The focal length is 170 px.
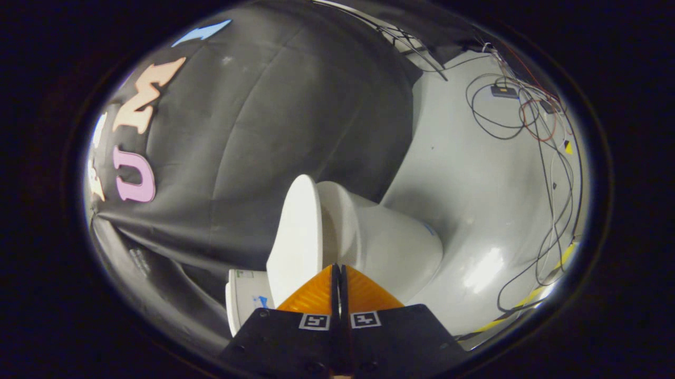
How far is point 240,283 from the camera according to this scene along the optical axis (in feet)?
1.217

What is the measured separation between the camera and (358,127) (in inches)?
17.99

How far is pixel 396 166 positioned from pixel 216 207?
626 millimetres

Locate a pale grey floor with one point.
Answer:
[474,173]

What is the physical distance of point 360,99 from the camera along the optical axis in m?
0.423

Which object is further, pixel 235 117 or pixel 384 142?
pixel 384 142

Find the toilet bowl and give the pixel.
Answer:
(389, 247)

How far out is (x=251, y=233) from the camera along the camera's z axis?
55.1 cm

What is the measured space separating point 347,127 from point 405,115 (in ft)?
0.717

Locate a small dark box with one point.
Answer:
(505, 92)

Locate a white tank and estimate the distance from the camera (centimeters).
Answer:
[245, 300], 32.4 centimeters

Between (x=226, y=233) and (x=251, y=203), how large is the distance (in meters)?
0.199

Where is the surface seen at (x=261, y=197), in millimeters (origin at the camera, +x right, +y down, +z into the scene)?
(-255, 16, 496)

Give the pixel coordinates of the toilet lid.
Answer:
(296, 236)

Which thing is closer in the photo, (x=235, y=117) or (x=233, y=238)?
(x=235, y=117)

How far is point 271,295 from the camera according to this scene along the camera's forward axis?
1.274 ft

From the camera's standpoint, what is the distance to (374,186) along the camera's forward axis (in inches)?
21.64

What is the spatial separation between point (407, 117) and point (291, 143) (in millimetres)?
388

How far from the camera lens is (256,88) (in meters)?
0.326

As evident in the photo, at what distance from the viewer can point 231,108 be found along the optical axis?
330mm

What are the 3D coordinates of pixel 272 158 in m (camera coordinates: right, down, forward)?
(-0.198, -0.113, 0.446)
